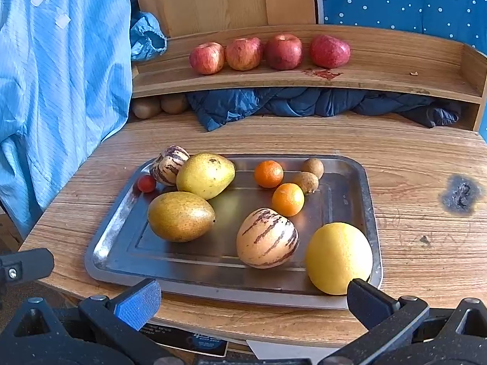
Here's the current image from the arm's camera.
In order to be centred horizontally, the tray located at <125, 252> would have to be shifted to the right.
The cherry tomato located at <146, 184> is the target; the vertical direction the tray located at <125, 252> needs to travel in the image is up.
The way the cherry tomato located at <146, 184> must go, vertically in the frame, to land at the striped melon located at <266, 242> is down.
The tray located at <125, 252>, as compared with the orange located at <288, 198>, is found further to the left in the image.
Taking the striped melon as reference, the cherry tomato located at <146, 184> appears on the left side in the photo.
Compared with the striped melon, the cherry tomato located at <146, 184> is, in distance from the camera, farther.
